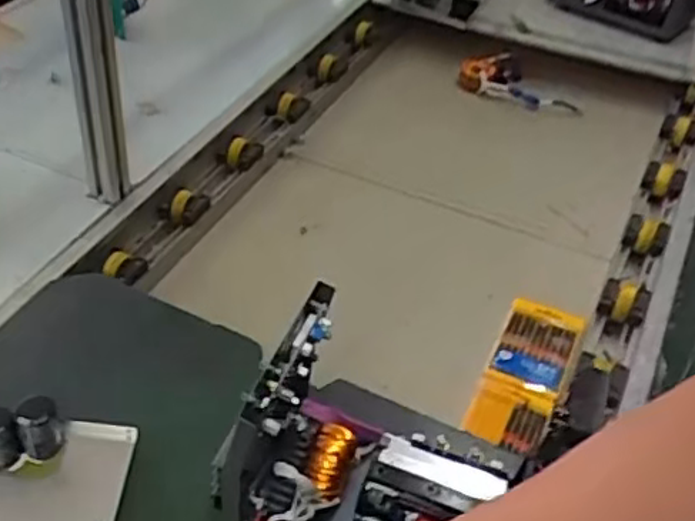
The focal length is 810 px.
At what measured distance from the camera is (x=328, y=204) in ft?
4.001

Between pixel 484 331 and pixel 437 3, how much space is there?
771 mm

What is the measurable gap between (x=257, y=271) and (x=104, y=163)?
24.2 centimetres

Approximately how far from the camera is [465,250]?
3.788 ft

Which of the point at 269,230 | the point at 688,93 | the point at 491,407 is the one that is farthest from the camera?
the point at 688,93

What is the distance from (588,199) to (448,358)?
1.481 feet

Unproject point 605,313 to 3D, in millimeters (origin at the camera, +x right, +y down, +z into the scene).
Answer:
(313, 65, 1018)

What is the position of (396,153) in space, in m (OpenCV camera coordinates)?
(0.077, -0.174, 1.331)

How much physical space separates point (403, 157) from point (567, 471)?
0.926m

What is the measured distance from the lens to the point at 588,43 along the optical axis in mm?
1561

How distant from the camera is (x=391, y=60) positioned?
1555 mm

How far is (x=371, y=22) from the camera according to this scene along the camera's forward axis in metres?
1.604

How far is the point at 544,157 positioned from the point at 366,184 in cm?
34.6

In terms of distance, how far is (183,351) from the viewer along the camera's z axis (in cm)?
85.6

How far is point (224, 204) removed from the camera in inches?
44.15

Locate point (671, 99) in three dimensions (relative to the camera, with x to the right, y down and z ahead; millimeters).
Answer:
(575, -287, 1515)

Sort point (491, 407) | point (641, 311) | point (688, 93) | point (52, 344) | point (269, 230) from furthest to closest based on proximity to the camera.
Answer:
point (688, 93)
point (269, 230)
point (641, 311)
point (491, 407)
point (52, 344)

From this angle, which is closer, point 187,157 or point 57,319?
point 57,319

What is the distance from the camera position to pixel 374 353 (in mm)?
1043

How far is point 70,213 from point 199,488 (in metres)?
0.487

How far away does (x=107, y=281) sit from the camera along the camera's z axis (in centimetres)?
86.6

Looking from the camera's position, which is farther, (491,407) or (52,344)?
(491,407)

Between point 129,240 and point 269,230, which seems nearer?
point 129,240
